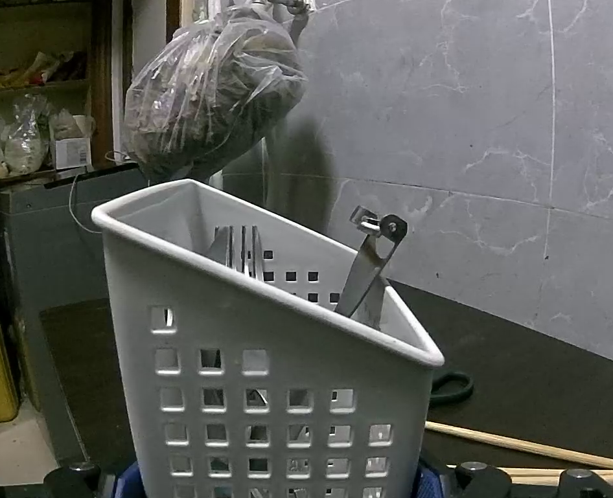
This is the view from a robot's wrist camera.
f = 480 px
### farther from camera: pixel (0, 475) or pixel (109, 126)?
Pixel (109, 126).

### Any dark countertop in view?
Yes.

